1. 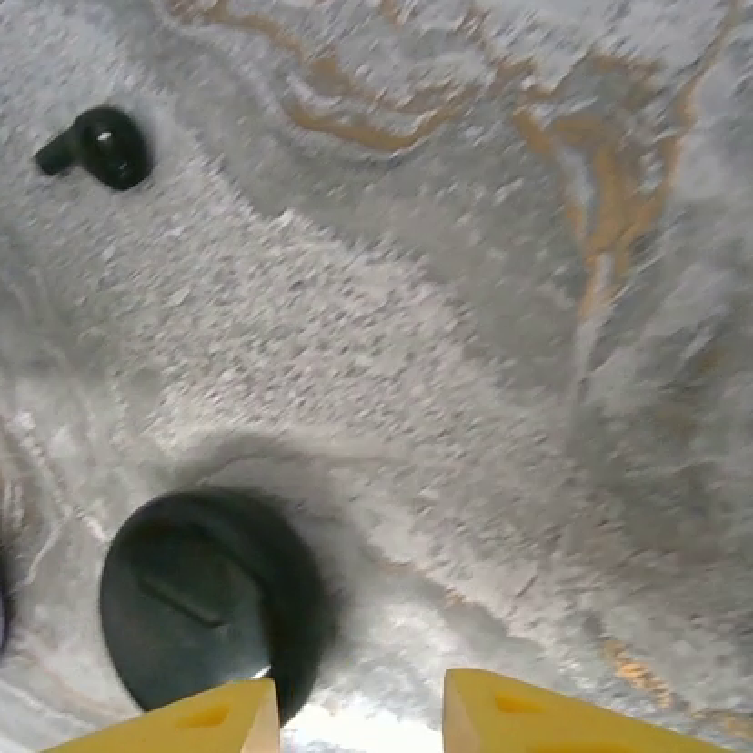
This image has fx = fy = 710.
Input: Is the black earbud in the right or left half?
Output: left
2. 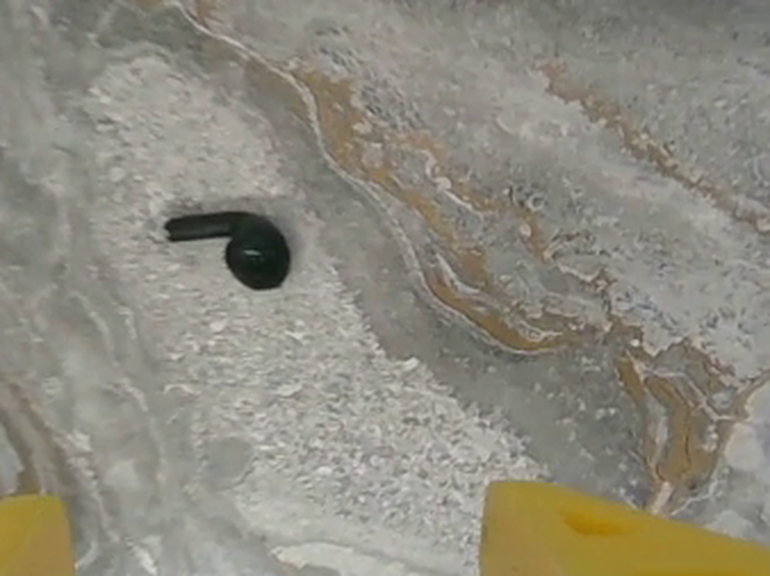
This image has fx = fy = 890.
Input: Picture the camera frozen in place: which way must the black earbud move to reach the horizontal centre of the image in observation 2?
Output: right
